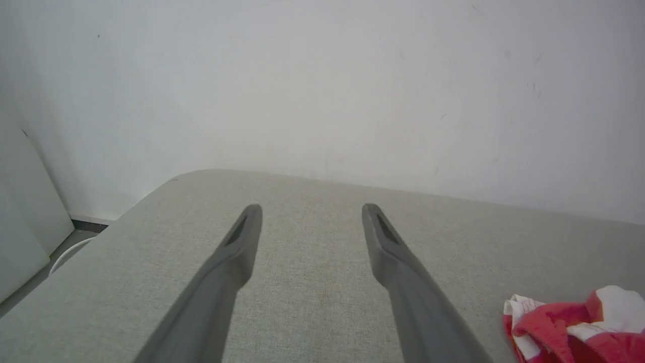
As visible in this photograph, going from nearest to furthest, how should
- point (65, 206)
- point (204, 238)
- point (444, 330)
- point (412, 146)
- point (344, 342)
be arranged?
point (444, 330)
point (344, 342)
point (204, 238)
point (412, 146)
point (65, 206)

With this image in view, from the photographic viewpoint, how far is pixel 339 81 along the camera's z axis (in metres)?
0.522

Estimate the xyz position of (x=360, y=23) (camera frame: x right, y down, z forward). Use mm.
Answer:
(75, -290, 470)

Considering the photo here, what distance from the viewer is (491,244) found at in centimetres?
31.9

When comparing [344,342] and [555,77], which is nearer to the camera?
[344,342]

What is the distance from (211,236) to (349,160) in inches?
14.95

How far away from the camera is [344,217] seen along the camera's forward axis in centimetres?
34.7

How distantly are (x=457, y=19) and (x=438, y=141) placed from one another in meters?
0.240

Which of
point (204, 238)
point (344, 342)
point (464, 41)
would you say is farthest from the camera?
point (464, 41)

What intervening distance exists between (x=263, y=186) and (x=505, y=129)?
1.721ft

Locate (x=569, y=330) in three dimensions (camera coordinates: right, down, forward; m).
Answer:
(0.185, 0.116, 0.174)

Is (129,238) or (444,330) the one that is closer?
(444,330)

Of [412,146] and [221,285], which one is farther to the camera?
[412,146]

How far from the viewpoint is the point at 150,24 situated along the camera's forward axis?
0.503 m

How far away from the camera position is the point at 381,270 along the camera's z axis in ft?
0.265

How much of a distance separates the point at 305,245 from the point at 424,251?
0.140 metres

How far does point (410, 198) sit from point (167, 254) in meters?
0.359

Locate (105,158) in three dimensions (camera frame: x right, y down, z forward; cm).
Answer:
(-59.3, -5.0, 67.0)

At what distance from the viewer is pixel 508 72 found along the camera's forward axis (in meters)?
0.480

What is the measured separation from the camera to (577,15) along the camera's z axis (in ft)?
1.384

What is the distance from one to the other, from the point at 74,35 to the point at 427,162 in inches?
33.55

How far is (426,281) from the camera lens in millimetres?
68

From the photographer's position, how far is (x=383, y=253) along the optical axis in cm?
7.8
